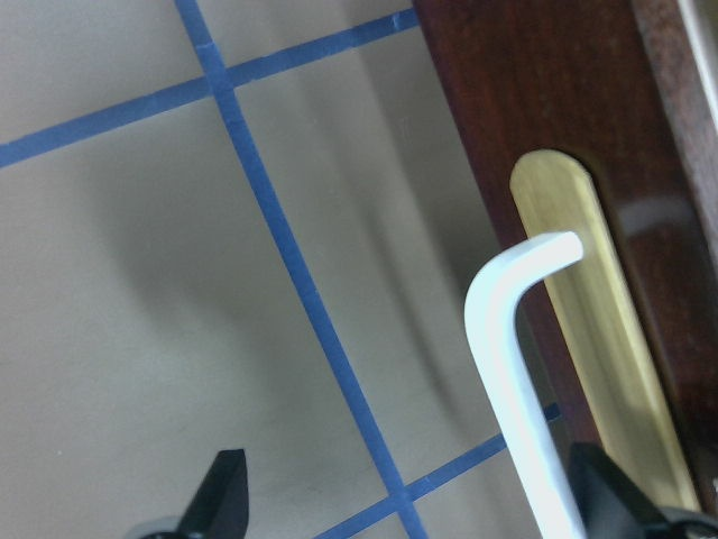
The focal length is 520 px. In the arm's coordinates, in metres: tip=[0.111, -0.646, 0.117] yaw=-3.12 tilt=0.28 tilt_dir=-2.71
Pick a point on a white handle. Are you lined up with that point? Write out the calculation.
White handle: at (497, 289)
Where the gripper would land: (330, 380)
Offset right in the image ≈ 0.017 m
Offset up in the image ≈ 0.053 m
Image right, in the arm's axes = (cos(yaw), sin(yaw)) = (cos(-3.12), sin(-3.12)) = (-1.000, -0.022)
Image up, in the arm's axes = (-sin(yaw), cos(yaw)) = (0.022, -1.000)
Move = offset right · image right + offset up · image up = 0.017 · (-1.000, -0.022) + 0.053 · (0.022, -1.000) = (-0.016, -0.053) m
Goal = tip + move = (0.111, -0.646) + (-0.016, -0.053) = (0.095, -0.699) m
Length of the move = √((-0.016)² + (-0.053)²) = 0.055 m
Lined up (within 0.02 m)? 0.055 ≥ 0.02, so no
